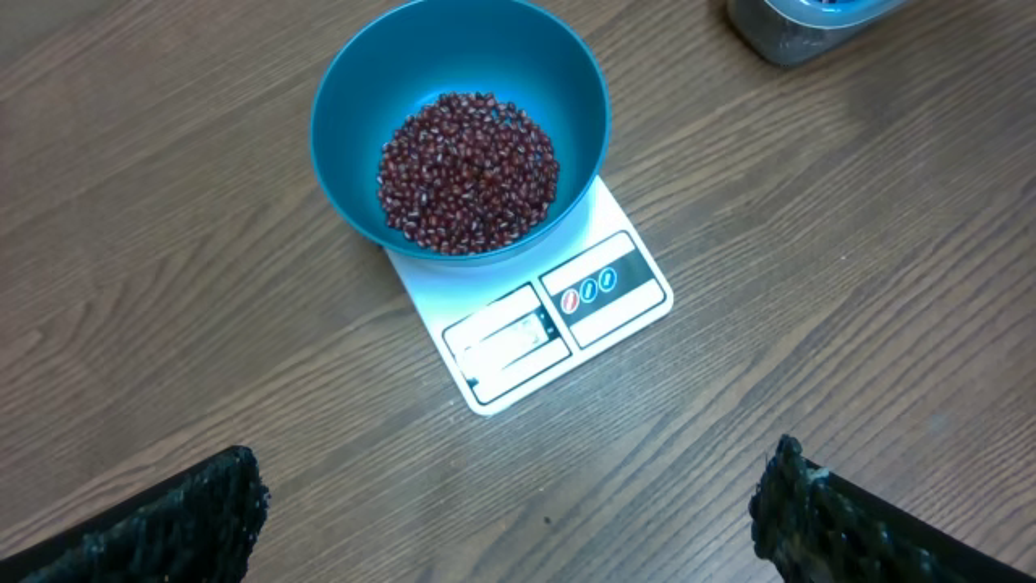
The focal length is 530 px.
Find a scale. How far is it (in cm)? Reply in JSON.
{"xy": [523, 314], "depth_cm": 34.2}
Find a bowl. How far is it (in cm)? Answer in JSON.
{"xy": [441, 47], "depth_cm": 33.4}
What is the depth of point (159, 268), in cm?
38.4
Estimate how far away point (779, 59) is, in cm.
38.9
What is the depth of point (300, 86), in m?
0.420
